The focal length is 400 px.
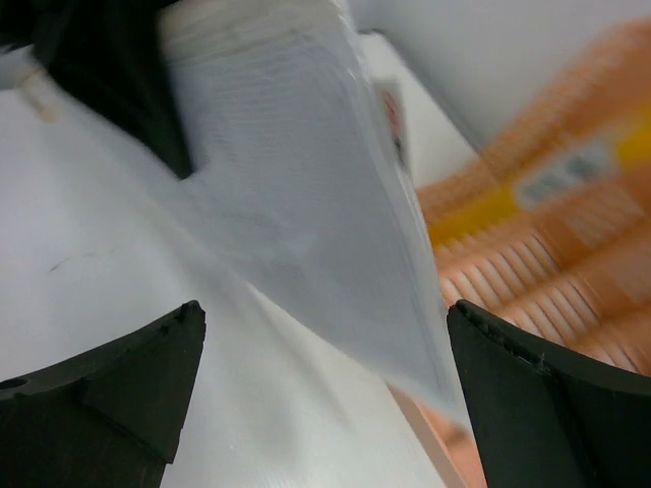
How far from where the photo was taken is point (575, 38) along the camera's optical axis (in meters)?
0.51

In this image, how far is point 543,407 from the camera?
83mm

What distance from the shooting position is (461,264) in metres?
0.50

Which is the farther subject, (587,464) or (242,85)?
(242,85)

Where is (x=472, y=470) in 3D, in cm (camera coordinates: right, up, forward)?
(13.8, -21.8, 38.6)

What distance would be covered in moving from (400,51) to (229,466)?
657mm

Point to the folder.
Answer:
[305, 203]

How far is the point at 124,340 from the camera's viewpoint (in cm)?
10.4

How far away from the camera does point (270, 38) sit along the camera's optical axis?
0.13 metres

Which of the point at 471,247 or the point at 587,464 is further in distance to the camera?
the point at 471,247

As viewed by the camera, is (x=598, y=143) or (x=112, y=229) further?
(x=112, y=229)

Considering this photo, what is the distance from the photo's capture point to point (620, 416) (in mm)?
61

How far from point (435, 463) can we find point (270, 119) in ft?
1.20

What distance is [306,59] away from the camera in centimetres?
12.7

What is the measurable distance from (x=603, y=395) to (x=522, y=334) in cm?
4.1

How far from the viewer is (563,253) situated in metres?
0.54

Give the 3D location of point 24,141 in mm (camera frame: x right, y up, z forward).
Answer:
(-348, 119, 450)
